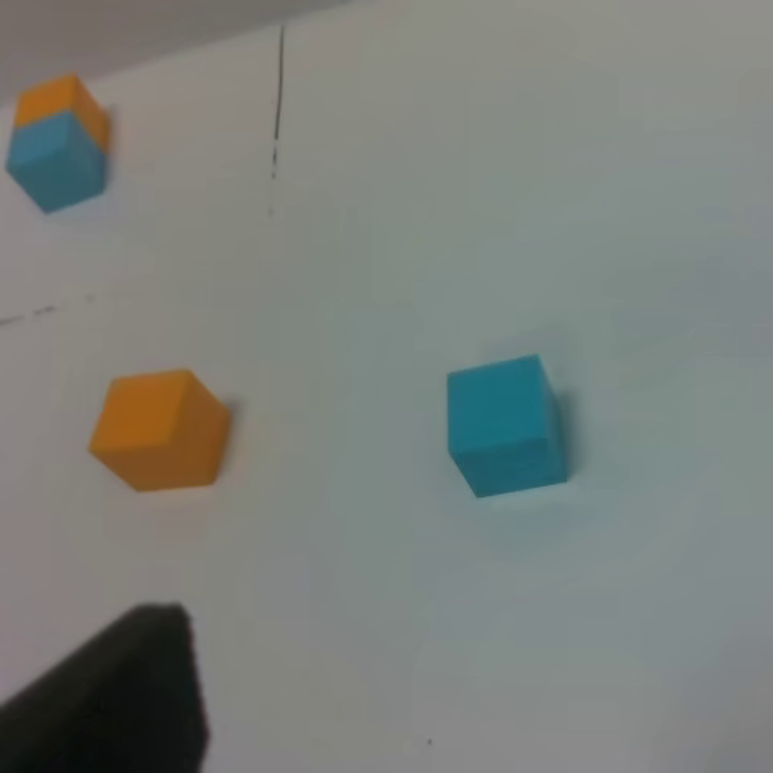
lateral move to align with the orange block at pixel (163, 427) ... 14 centimetres left
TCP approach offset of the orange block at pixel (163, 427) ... 28 centimetres
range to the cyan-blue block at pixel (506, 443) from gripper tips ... 24 centimetres
